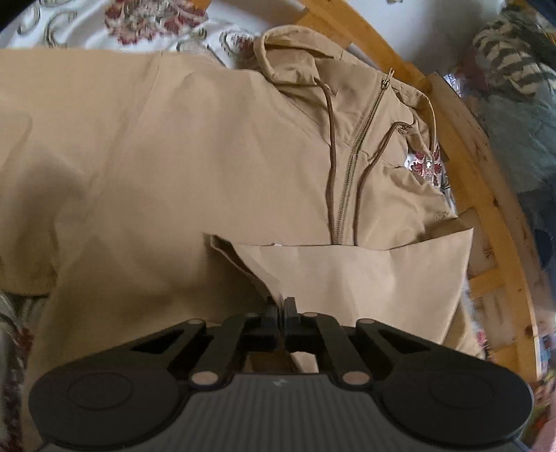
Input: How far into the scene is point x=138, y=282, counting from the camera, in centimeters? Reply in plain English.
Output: In camera coordinates, point x=138, y=282 has a depth of 14.1 cm.
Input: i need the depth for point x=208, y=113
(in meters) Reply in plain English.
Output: Point x=208, y=113 has a depth from the camera of 0.200 m.
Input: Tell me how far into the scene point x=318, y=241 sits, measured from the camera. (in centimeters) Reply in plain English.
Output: The distance between the lens and point x=318, y=241 is 26.8 cm.
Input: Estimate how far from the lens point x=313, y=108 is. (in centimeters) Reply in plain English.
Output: From where the picture was taken, point x=313, y=108 is about 26.1 cm away.
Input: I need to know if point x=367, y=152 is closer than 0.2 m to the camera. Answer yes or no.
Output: No.
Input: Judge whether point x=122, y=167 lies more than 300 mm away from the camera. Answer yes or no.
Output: No.
